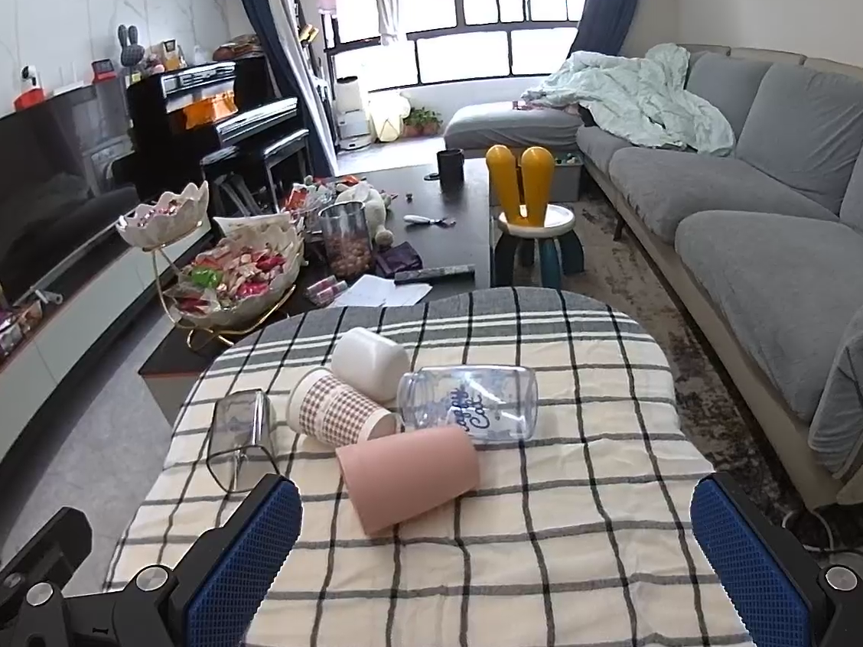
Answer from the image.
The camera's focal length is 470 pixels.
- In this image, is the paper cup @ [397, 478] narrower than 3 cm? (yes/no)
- no
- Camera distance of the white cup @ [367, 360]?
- about 47.3 cm
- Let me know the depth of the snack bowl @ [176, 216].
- about 64.1 cm
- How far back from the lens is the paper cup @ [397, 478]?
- about 34.4 cm
